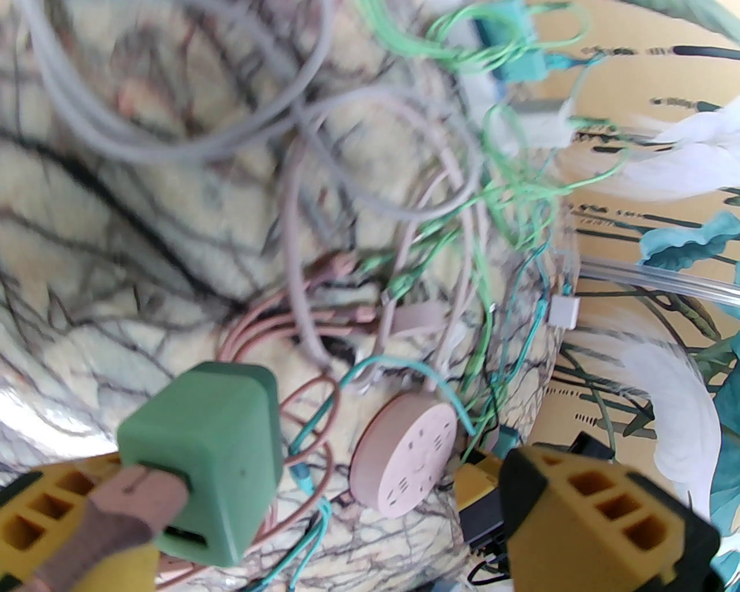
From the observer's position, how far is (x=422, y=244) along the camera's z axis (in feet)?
0.871

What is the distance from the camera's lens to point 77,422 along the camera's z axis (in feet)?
0.401

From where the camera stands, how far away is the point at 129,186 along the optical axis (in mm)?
128

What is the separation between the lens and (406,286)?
0.232 m

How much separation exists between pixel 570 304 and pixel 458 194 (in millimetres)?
469

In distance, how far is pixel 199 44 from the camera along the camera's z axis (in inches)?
5.21

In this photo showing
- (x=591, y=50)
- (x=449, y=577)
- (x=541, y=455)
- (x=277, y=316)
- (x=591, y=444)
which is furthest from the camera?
(x=449, y=577)

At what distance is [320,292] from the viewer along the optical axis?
20.6cm

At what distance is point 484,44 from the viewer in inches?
9.29

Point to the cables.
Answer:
(292,260)

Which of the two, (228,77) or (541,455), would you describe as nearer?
(541,455)

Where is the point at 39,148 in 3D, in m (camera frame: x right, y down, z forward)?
(-0.106, -0.049, 0.098)

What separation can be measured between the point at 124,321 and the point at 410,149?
0.652ft

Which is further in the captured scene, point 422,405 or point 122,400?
point 422,405

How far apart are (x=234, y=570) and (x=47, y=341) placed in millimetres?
186

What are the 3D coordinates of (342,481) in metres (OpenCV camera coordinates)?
(0.004, 0.139, 0.248)

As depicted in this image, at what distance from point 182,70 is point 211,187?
0.053 metres

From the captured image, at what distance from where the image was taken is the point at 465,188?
0.627ft
